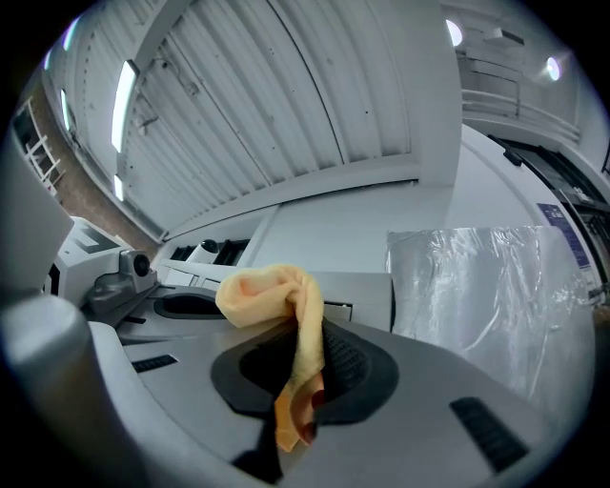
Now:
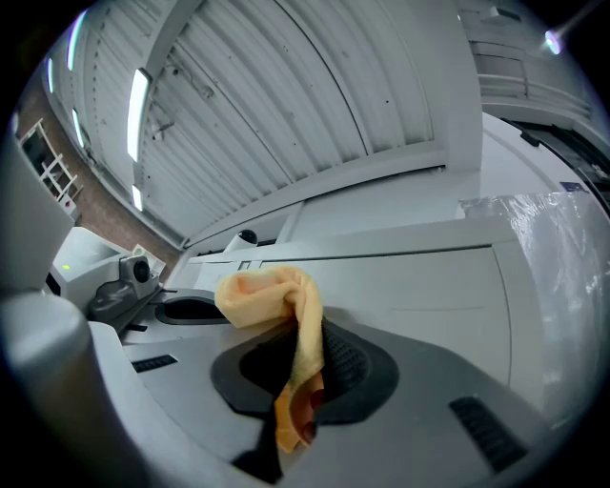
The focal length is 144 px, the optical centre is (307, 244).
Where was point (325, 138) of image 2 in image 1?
[303, 144]
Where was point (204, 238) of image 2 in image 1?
[183, 233]
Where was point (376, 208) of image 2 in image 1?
[344, 218]
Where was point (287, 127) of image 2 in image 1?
[267, 130]
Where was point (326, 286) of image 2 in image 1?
hidden
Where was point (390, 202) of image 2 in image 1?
[357, 213]
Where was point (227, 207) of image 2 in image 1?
[206, 203]
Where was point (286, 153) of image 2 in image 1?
[265, 156]
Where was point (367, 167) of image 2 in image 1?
[343, 175]
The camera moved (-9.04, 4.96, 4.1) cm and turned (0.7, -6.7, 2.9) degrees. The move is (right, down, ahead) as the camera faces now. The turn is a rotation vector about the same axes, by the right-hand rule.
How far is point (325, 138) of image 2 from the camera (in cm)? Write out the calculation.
In image 1: (303, 144)
Lens distortion: too large to triangulate
Estimated depth ≈ 94.6 cm
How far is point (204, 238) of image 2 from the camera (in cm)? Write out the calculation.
In image 1: (183, 233)
Lens distortion: too large to triangulate
Estimated depth ≈ 273.5 cm
